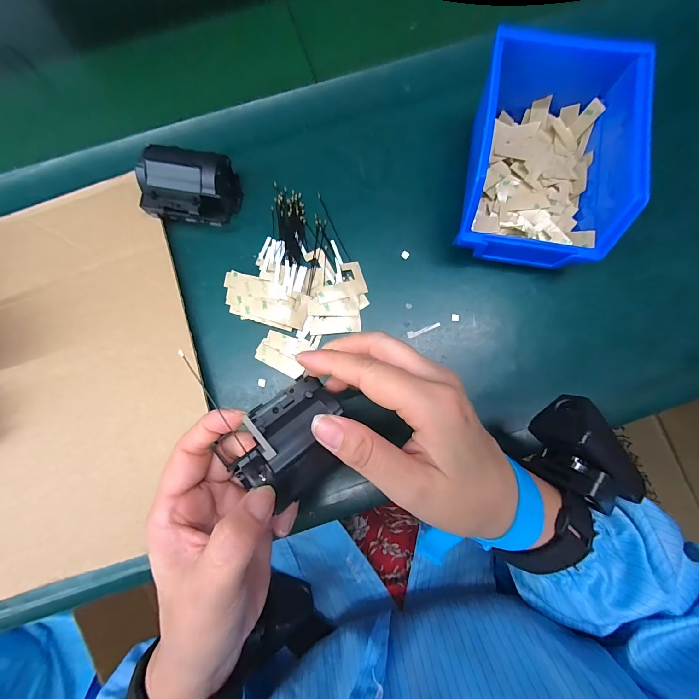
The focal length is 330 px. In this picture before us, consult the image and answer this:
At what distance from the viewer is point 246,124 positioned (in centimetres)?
28.9

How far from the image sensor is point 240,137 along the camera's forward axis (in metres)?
0.287

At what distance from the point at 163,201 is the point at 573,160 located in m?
0.335

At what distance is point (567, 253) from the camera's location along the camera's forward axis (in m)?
0.246

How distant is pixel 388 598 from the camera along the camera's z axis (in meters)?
0.270

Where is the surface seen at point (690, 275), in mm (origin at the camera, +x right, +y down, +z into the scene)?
(293, -64, 285)

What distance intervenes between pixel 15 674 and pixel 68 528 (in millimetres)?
525

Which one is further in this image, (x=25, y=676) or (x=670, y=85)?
(x=25, y=676)

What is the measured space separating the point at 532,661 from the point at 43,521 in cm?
35.0

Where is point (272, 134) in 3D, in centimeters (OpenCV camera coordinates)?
(-6.7, -18.9, 29.1)

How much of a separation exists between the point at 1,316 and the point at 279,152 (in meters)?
0.271

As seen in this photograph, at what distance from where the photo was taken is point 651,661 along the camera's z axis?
17.8 centimetres

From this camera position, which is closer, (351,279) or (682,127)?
(351,279)

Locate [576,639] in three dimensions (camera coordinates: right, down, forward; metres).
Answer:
(0.136, 0.173, 0.198)

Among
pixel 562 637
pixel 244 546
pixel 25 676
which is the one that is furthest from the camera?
pixel 25 676

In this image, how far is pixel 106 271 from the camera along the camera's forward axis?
26.8 cm

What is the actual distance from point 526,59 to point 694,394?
0.283m

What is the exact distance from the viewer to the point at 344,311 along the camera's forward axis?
0.272 meters

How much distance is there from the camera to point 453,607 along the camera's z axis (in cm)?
24.4

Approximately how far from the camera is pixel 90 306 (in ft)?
0.877

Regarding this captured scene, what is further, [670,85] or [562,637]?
[670,85]

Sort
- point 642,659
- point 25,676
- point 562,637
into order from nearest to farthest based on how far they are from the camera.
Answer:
point 642,659
point 562,637
point 25,676

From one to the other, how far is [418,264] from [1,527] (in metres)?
0.387
